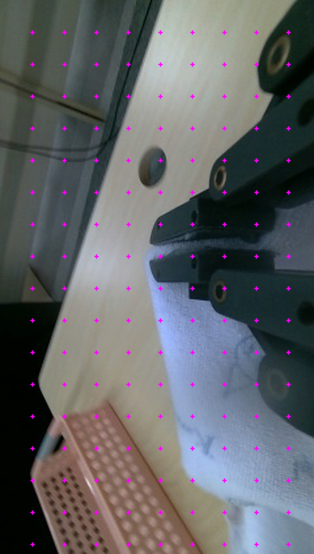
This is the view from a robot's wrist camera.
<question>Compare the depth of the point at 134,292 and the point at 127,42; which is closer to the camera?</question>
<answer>the point at 134,292</answer>
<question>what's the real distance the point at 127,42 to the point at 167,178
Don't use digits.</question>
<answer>one thousand three hundred thirty-one millimetres</answer>
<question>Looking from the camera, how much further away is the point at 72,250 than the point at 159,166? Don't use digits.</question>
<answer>one thousand four hundred thirteen millimetres</answer>
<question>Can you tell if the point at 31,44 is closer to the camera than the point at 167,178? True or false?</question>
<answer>false</answer>
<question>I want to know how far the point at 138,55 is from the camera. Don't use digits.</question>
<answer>one thousand two hundred twenty millimetres</answer>
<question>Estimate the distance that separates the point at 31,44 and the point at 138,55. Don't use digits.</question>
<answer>four hundred thirty-two millimetres</answer>
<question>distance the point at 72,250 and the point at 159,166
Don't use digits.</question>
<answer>one thousand five hundred ten millimetres</answer>
